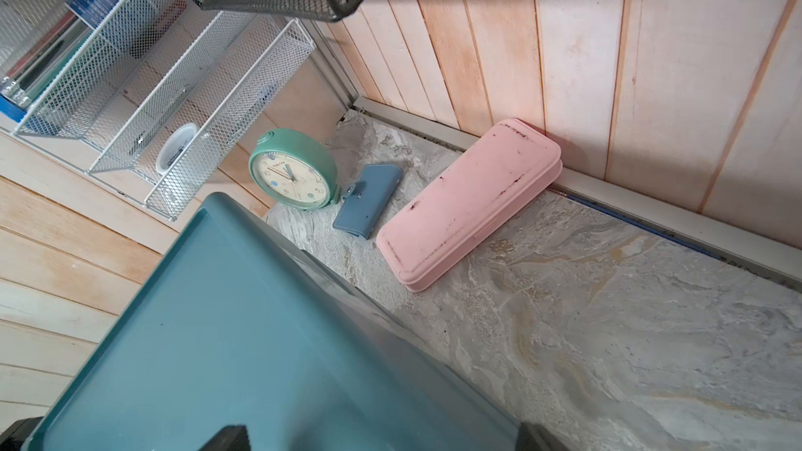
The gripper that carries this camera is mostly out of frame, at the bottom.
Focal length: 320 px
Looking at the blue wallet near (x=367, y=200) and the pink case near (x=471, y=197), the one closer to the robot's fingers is the pink case.
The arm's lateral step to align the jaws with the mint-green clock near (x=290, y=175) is 0.141m left.
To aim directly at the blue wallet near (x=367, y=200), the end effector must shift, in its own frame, down.
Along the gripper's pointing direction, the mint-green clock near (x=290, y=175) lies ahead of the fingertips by 0.411m.
